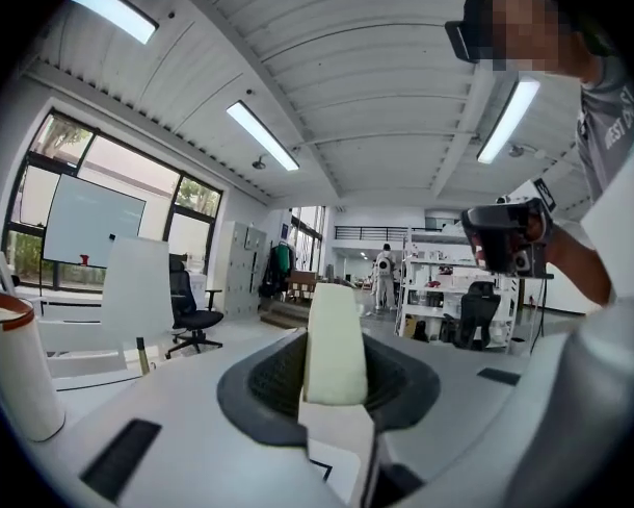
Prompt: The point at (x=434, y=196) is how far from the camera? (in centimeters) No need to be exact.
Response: 247 centimeters

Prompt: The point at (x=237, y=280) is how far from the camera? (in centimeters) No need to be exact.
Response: 280 centimeters

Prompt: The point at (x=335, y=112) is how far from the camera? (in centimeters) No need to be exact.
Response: 143 centimeters

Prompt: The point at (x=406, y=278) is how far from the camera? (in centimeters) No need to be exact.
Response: 217 centimeters

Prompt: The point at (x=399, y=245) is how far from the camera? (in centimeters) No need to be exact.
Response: 476 centimeters

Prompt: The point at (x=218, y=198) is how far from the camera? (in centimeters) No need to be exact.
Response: 299 centimeters

